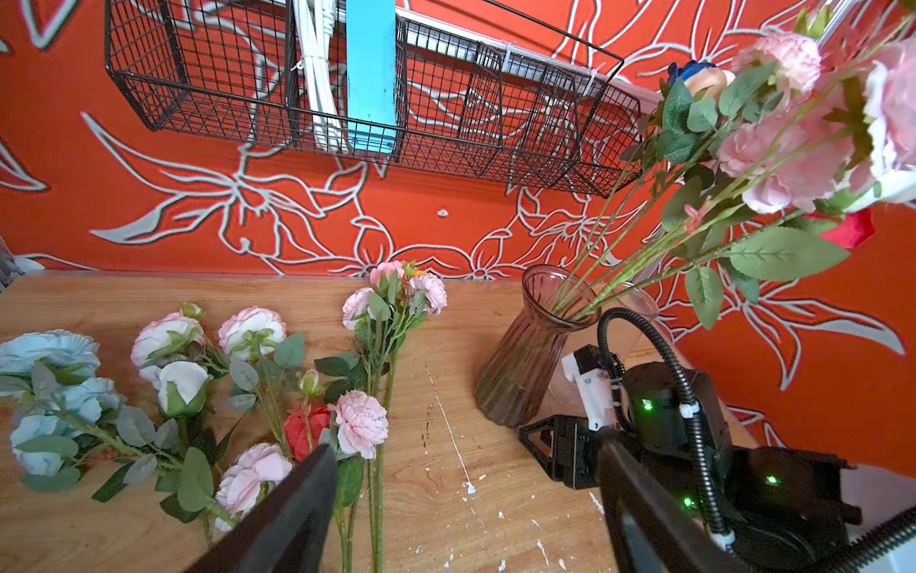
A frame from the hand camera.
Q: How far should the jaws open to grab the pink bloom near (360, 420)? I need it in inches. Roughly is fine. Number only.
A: 2
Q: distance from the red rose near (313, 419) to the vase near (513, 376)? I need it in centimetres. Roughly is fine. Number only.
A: 25
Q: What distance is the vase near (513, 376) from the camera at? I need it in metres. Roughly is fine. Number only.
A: 0.42
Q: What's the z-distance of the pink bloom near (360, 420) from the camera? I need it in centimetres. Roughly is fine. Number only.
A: 35
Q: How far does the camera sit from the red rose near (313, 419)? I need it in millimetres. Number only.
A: 359
